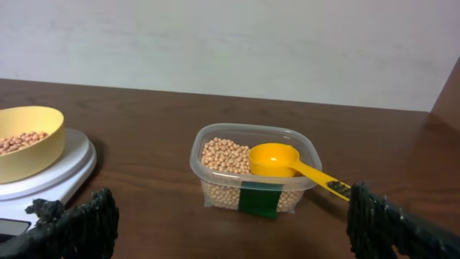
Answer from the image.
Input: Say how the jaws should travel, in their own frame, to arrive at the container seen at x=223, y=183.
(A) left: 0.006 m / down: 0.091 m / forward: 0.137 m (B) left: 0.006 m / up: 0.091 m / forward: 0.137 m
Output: (A)
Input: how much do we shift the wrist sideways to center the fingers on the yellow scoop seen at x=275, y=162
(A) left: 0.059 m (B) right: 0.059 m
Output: (B)
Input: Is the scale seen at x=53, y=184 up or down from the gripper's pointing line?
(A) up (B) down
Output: (B)
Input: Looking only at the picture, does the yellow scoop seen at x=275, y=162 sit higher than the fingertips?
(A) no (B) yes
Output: (B)
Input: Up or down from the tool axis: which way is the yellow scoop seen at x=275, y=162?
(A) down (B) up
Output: (A)
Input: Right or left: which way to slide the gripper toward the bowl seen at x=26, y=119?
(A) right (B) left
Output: (B)
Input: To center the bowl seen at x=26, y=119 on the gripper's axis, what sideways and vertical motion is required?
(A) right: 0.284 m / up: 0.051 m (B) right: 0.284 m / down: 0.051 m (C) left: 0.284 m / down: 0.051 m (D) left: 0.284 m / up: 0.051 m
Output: (C)
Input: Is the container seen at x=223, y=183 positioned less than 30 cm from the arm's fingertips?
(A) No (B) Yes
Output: (B)
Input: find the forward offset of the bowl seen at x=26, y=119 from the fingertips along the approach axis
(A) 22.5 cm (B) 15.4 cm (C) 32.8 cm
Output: (A)
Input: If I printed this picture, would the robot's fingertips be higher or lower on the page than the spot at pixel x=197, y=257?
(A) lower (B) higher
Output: (B)
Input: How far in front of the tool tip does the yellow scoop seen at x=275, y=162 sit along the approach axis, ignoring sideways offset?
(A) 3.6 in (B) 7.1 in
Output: (B)
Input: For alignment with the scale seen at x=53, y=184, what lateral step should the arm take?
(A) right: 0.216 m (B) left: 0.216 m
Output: (B)
